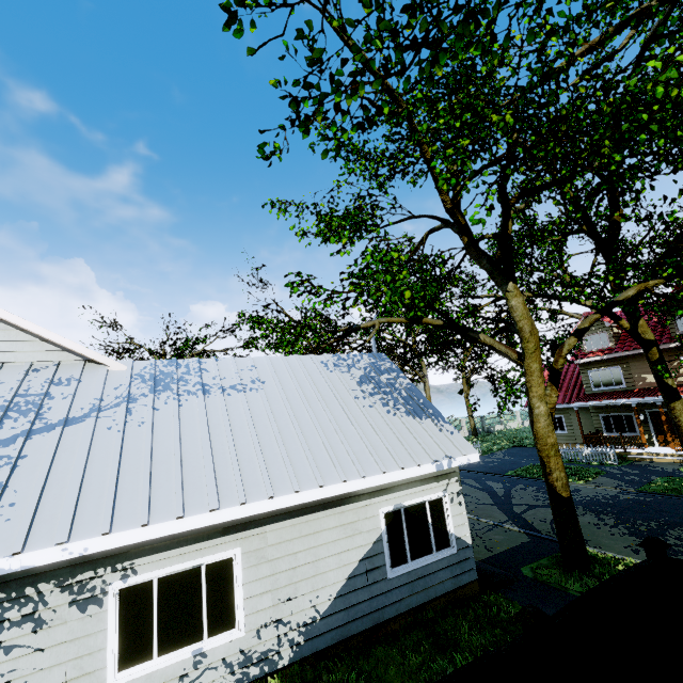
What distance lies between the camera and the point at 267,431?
301 inches

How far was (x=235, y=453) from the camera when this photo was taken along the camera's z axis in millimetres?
6875

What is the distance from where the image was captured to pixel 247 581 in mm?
6148

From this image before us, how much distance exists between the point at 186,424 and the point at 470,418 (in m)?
36.3

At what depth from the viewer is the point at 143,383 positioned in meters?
8.14

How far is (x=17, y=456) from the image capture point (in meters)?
5.84

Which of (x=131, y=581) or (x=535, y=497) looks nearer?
(x=131, y=581)

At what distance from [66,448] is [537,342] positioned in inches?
436

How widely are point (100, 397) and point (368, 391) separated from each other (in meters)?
6.54

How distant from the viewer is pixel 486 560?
9938 mm

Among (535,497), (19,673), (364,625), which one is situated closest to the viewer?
(19,673)

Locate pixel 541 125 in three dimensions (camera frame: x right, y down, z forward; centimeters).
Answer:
(495, -535, 845)

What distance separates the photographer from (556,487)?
29.3 ft

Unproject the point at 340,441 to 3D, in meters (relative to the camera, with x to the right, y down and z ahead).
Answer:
(-0.01, 2.30, 7.89)

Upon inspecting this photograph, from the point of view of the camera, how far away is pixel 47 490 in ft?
17.9

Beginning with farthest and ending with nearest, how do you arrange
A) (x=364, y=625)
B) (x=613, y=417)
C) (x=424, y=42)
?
(x=613, y=417)
(x=364, y=625)
(x=424, y=42)

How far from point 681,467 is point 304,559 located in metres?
20.8

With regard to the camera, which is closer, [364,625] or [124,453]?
[124,453]

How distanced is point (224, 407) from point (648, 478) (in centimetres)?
1976

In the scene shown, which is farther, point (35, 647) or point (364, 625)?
point (364, 625)

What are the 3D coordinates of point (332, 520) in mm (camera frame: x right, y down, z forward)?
(-188, 3709, 7086)

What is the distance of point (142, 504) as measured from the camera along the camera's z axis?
5.56m

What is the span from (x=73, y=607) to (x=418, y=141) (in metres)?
12.9
